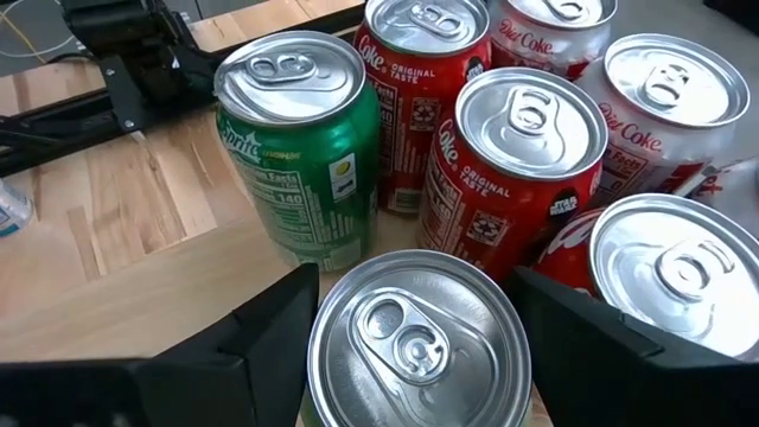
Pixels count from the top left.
The along-axis distance from the fingertips to the green Sprite can @ (298,155) works out to 4.2 cm.
From the current fingertip position, the silver-topped can @ (415,338) is reached by moving 0.3 cm to the left, 0.6 cm down and 1.9 cm back.
For the TCP to aim directly at the green Sprite can @ (298,155), the required in-plane correction is 4.3 cm to the left and 2.6 cm up.
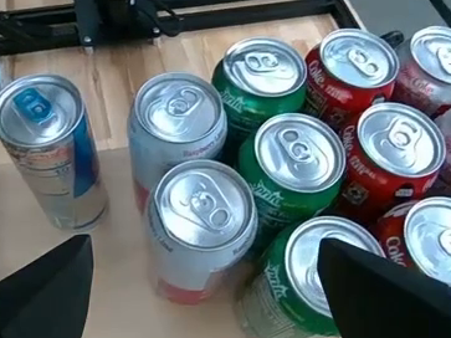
The along-axis distance from the fingertips to the blue can works out to 12.8 cm.
